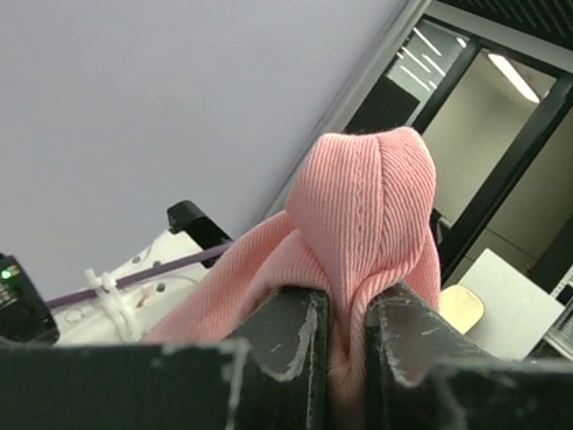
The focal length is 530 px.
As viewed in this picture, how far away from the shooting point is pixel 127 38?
2.222 feet

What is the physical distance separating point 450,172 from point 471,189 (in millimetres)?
310

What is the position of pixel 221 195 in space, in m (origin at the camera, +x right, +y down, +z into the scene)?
(-0.103, -0.032, 0.882)

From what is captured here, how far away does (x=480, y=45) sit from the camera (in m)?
5.53

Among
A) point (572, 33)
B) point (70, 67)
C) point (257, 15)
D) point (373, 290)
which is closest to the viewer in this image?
point (373, 290)

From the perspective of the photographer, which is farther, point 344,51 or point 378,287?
point 344,51

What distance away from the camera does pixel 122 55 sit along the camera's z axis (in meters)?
0.69

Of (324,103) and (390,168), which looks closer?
(390,168)

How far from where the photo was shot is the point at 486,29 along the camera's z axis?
18.033 ft

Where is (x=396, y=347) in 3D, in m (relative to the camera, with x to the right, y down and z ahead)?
(0.015, 0.018, 0.074)

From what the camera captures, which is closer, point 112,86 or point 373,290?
point 373,290

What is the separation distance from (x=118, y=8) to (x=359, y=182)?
638 mm

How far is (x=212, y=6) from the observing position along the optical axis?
0.70 meters

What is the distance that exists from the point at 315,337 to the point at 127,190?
74.9 cm

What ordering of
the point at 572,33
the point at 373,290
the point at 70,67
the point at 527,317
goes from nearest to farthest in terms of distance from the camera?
the point at 373,290 < the point at 70,67 < the point at 527,317 < the point at 572,33

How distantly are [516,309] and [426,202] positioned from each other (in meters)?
3.70

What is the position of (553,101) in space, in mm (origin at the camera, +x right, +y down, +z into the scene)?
(2589, -1097, 4865)

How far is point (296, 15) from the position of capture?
2.524 feet

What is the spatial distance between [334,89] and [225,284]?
2.555 feet

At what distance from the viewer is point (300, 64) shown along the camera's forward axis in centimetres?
82.0

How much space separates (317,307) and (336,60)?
31.58 inches

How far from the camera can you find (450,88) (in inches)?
218.44

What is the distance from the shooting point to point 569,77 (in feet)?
15.78
